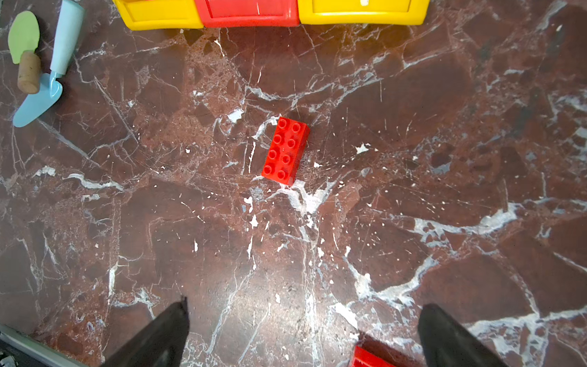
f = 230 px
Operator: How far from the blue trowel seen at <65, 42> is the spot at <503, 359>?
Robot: I'd say 0.653 m.
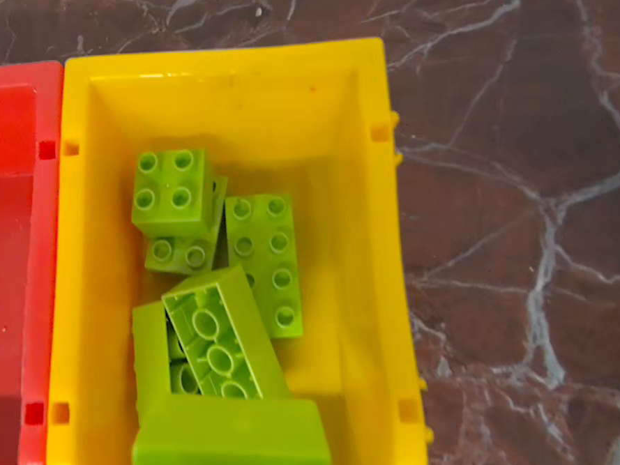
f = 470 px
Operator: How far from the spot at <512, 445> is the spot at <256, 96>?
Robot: I'd say 0.185 m.
